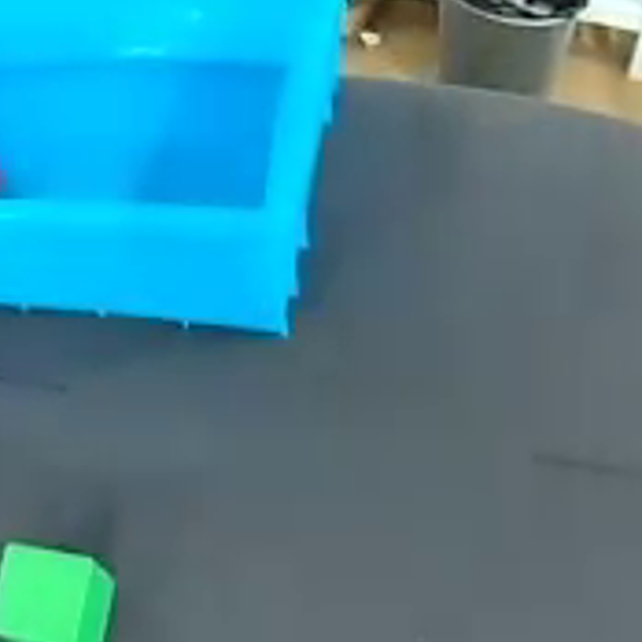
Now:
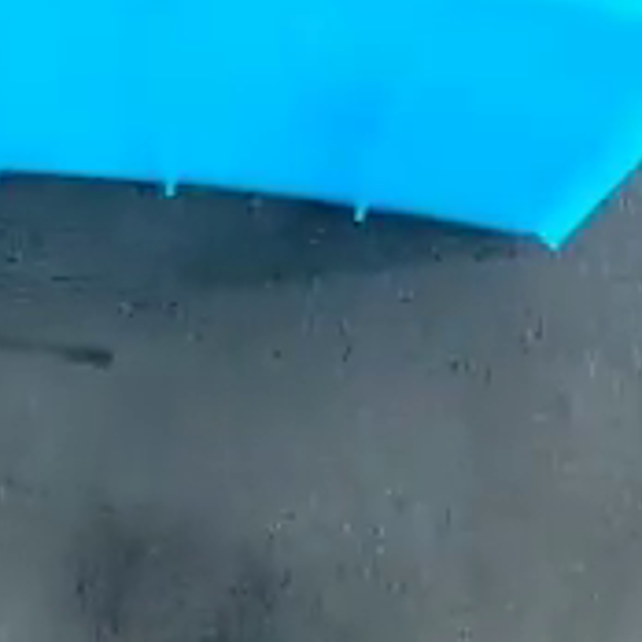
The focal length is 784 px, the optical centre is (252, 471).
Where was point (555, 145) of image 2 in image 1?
[246, 286]
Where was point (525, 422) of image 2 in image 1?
[255, 420]
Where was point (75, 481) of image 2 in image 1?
[50, 440]
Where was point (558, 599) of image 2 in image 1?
[261, 502]
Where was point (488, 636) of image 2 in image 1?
[222, 516]
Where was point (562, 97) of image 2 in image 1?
[230, 266]
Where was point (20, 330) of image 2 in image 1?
[36, 377]
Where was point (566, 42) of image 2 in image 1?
[212, 244]
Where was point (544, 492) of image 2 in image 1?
[259, 452]
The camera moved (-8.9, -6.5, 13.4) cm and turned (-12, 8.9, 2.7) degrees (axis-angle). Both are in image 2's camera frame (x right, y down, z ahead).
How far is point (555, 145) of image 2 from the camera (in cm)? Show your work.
Match in image 1: (246, 286)
Lens distortion: too large to triangulate
Depth by eye ≈ 10.2 cm
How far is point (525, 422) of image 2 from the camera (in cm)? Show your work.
Match in image 1: (255, 420)
Lens distortion: too large to triangulate
Depth by eye ≈ 12.7 cm
